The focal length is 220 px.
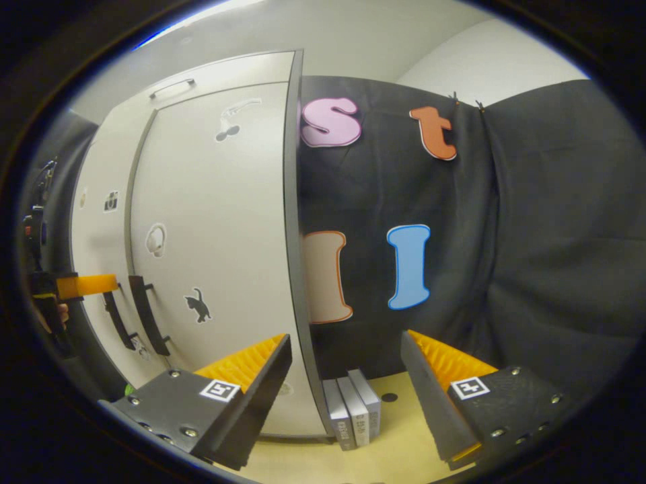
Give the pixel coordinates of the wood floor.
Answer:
[385,444]

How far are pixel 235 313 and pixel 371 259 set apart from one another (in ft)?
1.512

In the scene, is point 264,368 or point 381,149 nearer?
point 264,368

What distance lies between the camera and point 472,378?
2.31 inches

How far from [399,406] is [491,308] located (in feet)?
1.870

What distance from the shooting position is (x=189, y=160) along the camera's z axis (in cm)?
25.4

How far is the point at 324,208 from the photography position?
0.612m

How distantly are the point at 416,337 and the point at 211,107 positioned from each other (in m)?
0.432

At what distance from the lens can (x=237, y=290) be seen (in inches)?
10.66

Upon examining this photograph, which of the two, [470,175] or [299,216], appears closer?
[299,216]

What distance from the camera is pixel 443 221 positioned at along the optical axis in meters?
0.633

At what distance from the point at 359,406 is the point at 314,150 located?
29.79 inches

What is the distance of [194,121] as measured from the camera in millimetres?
252

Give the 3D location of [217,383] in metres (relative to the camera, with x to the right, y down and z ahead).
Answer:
(-0.049, 0.070, 0.068)

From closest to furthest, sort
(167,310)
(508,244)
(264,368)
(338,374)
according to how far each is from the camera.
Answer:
(264,368), (167,310), (508,244), (338,374)

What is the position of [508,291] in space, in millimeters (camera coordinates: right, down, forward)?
(695, 212, 575)

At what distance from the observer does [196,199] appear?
25.9 centimetres

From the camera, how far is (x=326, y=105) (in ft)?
1.905
